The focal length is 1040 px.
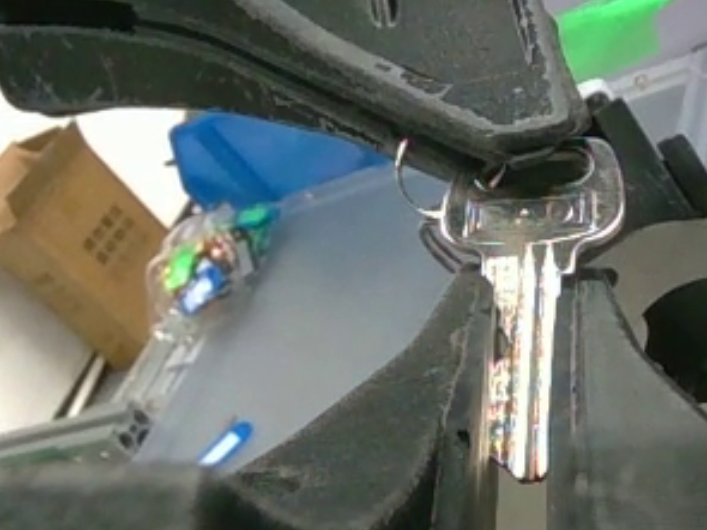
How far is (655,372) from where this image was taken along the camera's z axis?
0.097m

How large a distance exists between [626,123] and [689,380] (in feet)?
0.449

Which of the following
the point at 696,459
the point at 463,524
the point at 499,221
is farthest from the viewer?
the point at 499,221

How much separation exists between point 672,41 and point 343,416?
27.58 inches

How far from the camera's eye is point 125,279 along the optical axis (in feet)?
9.399

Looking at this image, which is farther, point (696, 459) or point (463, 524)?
point (463, 524)

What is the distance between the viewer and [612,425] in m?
0.084

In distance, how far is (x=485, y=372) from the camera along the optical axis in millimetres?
105

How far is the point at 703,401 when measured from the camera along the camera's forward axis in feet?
1.608

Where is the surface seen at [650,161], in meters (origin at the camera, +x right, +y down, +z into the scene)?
(0.125, -0.043, 0.425)

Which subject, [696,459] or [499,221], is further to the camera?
[499,221]

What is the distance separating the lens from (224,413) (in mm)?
790

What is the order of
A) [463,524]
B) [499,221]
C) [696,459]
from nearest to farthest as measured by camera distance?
[696,459]
[463,524]
[499,221]

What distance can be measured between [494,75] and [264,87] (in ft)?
0.159

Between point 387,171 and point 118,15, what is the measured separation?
0.721 m

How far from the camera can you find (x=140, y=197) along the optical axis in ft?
9.960

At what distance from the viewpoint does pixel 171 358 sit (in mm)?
903

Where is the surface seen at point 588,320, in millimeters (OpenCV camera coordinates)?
(26, 6, 114)

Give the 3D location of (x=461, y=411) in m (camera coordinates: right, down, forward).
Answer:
(0.010, 0.013, 0.093)

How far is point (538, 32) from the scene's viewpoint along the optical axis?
0.484ft

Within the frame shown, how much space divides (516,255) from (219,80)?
0.241ft

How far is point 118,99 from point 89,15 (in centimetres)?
1.8

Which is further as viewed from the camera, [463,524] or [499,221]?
[499,221]
